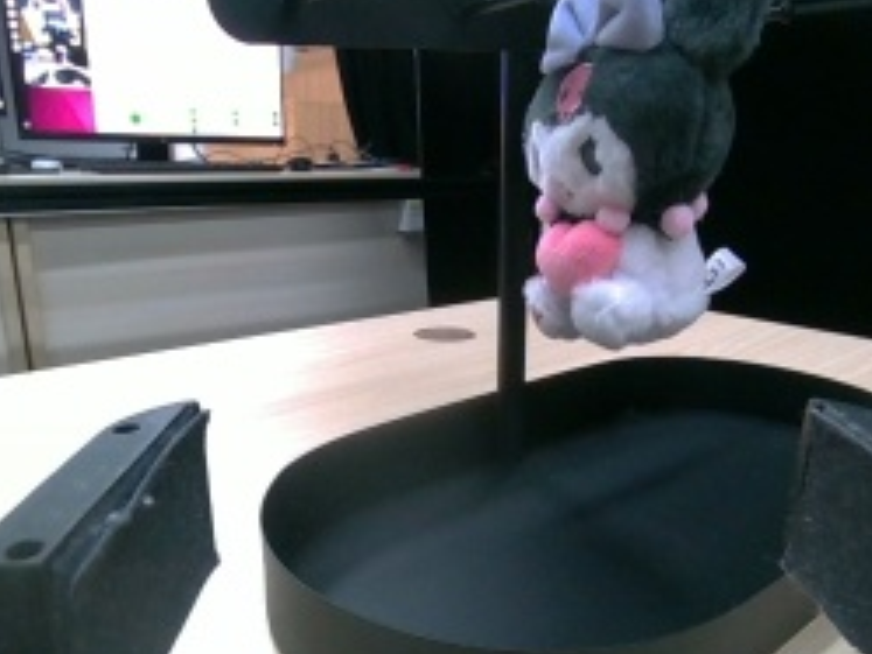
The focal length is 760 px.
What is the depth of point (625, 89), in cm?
22.4
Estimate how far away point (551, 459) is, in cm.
34.6
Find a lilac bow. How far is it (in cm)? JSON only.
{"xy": [611, 19], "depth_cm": 22.6}
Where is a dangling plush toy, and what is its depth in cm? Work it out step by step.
Location: (653, 36)
Opposite edges: (527, 138), (718, 165)
Size in pixels = sqrt((718 - 527)**2 + (165 - 138)**2) = 193 px
True size ~ 6.1 cm
Depth = focal length * true size / size in pixels = 760 * 6.1 / 193 = 24.0 cm
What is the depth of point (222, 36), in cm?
167.4
